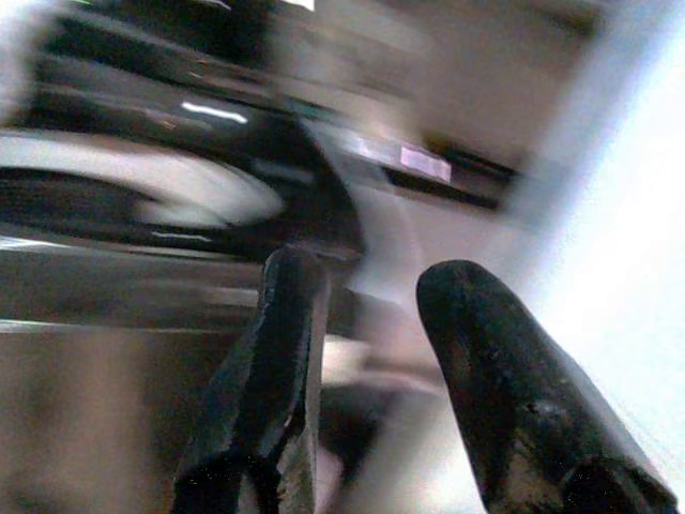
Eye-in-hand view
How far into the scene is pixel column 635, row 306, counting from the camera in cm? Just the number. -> 22.3
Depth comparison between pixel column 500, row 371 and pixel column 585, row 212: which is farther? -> pixel column 585, row 212
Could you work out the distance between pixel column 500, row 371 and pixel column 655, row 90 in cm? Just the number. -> 23.9
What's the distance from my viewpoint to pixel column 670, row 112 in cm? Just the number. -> 22.0
